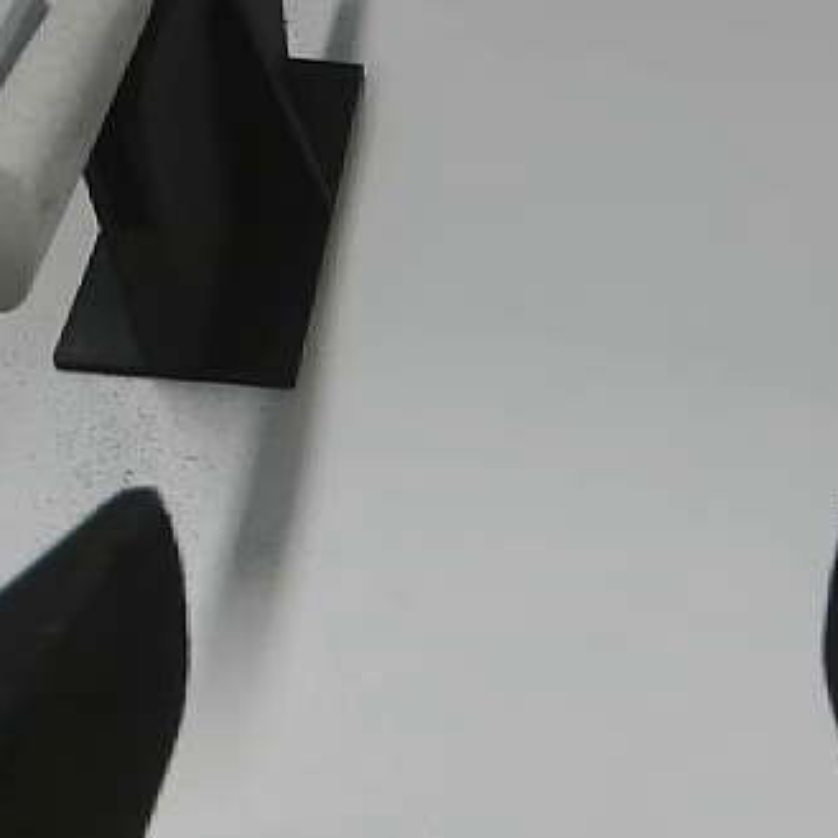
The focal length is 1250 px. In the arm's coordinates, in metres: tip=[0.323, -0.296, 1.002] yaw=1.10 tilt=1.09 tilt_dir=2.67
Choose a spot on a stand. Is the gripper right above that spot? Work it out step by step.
Stand: at (233, 166)
Spot straight below the gripper: below the image
Offset right in the image ≈ -0.088 m
Offset up in the image ≈ 0.240 m
Image right, in the arm's axes = (cos(yaw), sin(yaw)) = (cos(1.10), sin(1.10)) = (0.454, 0.891)
Image up, in the arm's axes = (-sin(yaw), cos(yaw)) = (-0.891, 0.454)
Move = offset right × image right + offset up × image up = -0.088 × (0.454, 0.891) + 0.240 × (-0.891, 0.454) = (-0.254, 0.031) m
Goal = tip + move = (0.323, -0.296) + (-0.254, 0.031) = (0.069, -0.265) m
Distance to move = √((-0.254)² + 0.031²) = 0.256 m
Lined up (within 0.02 m)? 0.256 ≥ 0.02, so no
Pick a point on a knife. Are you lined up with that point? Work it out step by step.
Knife: at (54, 113)
Spot straight below the gripper: below the image
Offset right in the image ≈ -0.098 m
Offset up in the image ≈ 0.150 m
Image right, in the arm's axes = (cos(yaw), sin(yaw)) = (cos(1.10), sin(1.10)) = (0.454, 0.891)
Image up, in the arm's axes = (-sin(yaw), cos(yaw)) = (-0.891, 0.454)
Move = offset right × image right + offset up × image up = -0.098 × (0.454, 0.891) + 0.150 × (-0.891, 0.454) = (-0.178, -0.019) m
Goal = tip + move = (0.323, -0.296) + (-0.178, -0.019) = (0.145, -0.315) m
Distance to move = √((-0.178)² + (-0.019)²) = 0.179 m
Lined up (within 0.02 m)? 0.179 ≥ 0.02, so no
